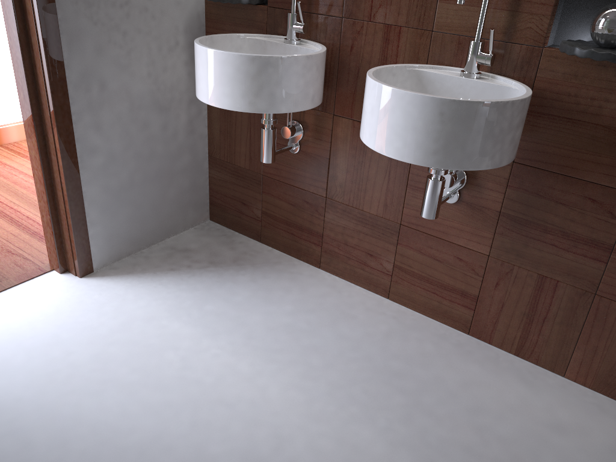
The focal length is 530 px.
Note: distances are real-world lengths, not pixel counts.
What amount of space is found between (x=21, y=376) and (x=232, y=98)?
1010mm

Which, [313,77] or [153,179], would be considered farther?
[153,179]

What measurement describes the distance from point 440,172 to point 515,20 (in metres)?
0.44

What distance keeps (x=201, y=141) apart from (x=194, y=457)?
4.40ft

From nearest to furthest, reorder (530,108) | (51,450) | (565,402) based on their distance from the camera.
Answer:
1. (51,450)
2. (530,108)
3. (565,402)

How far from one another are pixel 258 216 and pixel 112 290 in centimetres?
66

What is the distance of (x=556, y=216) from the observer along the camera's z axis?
1.53m

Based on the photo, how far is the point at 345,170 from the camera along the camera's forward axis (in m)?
1.92

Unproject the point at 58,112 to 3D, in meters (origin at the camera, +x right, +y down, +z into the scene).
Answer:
(-0.80, -0.38, 1.71)

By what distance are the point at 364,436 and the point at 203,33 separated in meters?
1.58

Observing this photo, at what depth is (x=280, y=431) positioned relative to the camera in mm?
1423

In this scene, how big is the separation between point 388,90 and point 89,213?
122cm

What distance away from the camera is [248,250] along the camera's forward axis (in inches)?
88.8

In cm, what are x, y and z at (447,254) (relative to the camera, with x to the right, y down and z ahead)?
(47, 8, 178)

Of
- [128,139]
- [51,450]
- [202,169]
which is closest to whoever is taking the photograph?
[51,450]

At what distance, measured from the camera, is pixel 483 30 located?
1.43m

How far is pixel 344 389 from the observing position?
1575 mm

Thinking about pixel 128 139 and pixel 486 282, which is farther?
pixel 128 139

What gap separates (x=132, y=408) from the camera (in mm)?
1460

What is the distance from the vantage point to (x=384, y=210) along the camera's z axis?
187 centimetres

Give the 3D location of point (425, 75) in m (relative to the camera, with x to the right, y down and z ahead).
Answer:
(0.34, -0.45, 1.53)

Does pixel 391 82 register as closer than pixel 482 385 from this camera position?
Yes

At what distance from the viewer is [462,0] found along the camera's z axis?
1.26 metres
